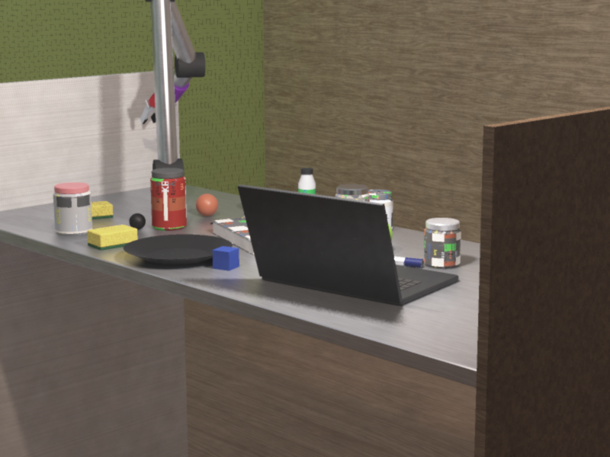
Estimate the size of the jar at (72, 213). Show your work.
True size: about 12.4 cm
Edges: (71, 182), (73, 234)
Apparent size = sqrt((73 - 71)^2 + (234 - 182)^2) = 52 px
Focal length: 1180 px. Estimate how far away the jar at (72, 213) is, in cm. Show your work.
Depth = focal length * true size / apparent size = 1180 * 12.4 / 52 = 281.4 cm
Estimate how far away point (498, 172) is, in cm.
175.2
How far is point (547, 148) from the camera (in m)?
1.831
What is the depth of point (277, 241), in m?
2.293
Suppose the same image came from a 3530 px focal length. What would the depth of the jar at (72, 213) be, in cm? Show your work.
Depth = focal length * true size / apparent size = 3530 * 12.4 / 52 = 841.8 cm
